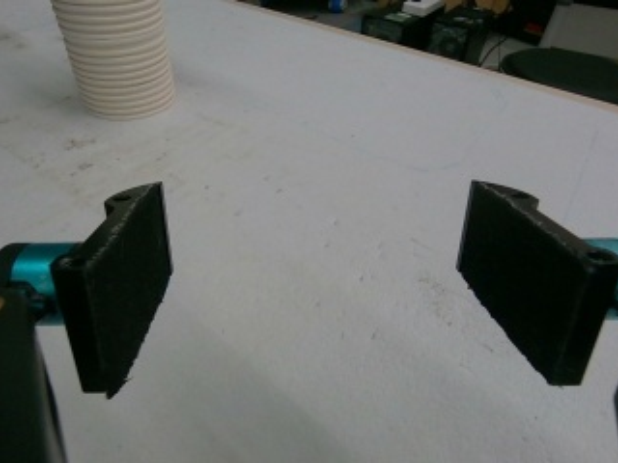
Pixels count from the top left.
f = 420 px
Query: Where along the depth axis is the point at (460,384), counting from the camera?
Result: 17.3 cm
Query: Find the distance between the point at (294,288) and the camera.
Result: 20.2 cm
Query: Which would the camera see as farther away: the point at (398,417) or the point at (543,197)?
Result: The point at (543,197)
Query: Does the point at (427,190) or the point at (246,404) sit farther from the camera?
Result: The point at (427,190)
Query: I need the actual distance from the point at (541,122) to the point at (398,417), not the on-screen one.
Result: 29.0 cm
